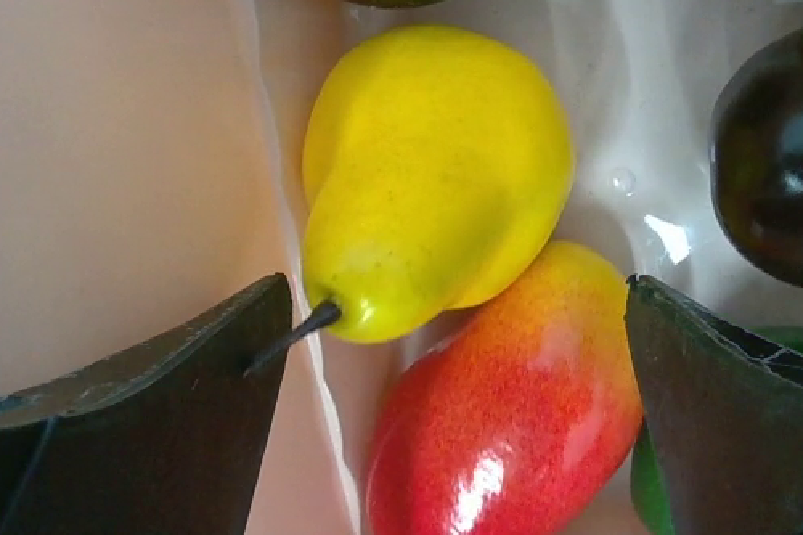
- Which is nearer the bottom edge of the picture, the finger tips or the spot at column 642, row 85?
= The finger tips
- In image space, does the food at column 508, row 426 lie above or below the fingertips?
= Below
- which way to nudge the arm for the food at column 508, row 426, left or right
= right
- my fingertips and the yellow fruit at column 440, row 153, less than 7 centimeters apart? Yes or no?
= Yes
